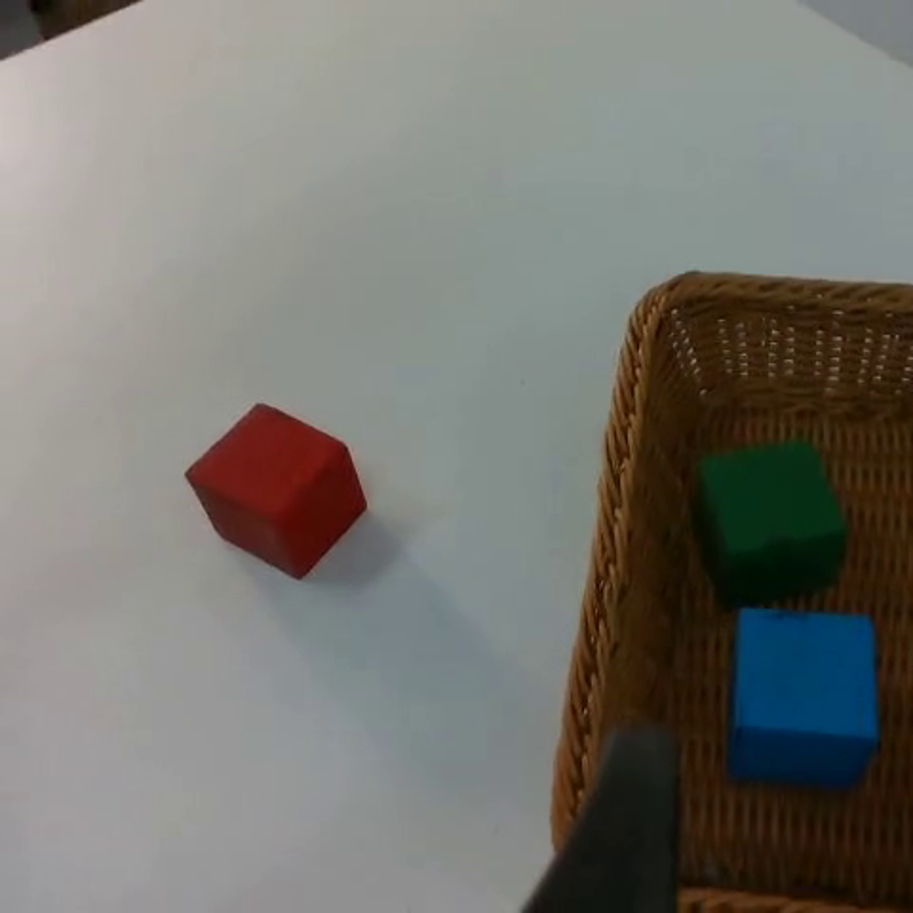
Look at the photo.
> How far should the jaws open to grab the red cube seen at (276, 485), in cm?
6.8 cm
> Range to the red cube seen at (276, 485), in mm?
495 mm
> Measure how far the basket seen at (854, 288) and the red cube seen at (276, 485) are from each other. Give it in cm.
27.2 cm
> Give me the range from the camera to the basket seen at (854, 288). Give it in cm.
53.2 cm
